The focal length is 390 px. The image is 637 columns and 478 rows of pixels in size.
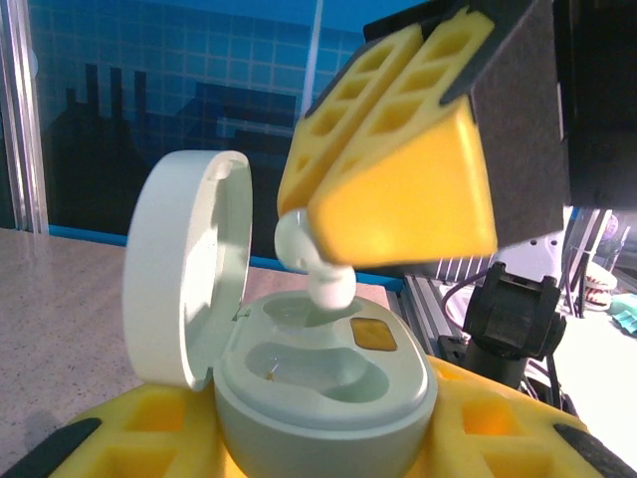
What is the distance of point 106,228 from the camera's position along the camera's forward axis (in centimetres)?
76.0

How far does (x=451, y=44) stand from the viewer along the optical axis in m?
0.089

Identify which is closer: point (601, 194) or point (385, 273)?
point (601, 194)

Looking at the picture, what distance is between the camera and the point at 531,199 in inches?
3.36

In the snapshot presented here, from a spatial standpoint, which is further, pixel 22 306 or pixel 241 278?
pixel 22 306

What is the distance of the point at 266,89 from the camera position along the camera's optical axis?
0.657m

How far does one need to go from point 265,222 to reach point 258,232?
2.4cm

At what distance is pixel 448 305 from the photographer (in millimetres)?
648

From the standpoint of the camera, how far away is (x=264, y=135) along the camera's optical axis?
68.2 centimetres

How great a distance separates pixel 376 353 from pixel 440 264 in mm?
697

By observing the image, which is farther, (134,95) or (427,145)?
(134,95)

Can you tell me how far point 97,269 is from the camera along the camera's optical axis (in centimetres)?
59.6

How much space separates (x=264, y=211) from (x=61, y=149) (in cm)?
39.6

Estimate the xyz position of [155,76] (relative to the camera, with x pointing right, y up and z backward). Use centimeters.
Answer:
(-28.0, 27.9, -66.2)

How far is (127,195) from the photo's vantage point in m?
0.736

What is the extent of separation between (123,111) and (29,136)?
7.10 inches

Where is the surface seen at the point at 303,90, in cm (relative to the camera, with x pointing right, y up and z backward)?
(-2.6, 25.0, -65.3)
